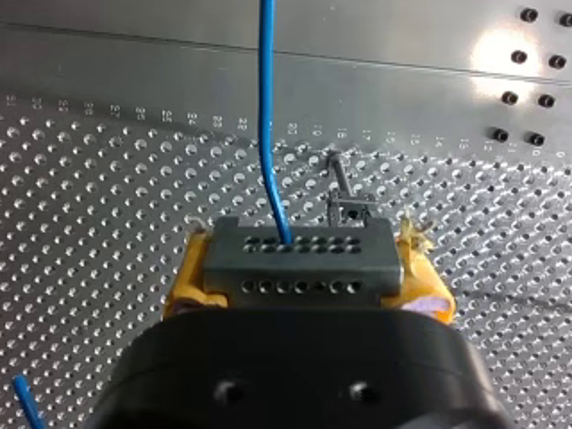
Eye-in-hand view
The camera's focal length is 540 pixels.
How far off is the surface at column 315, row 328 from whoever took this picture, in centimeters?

It's roughly 8.6 cm from the lens.

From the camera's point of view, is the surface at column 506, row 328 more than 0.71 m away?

No.

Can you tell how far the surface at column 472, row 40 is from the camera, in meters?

I'd say 0.409 m.

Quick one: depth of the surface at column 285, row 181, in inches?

Depth: 17.8 in.

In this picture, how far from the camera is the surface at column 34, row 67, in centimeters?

The depth is 42.2 cm.

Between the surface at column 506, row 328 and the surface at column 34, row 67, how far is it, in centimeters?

Just about 46.0 cm.

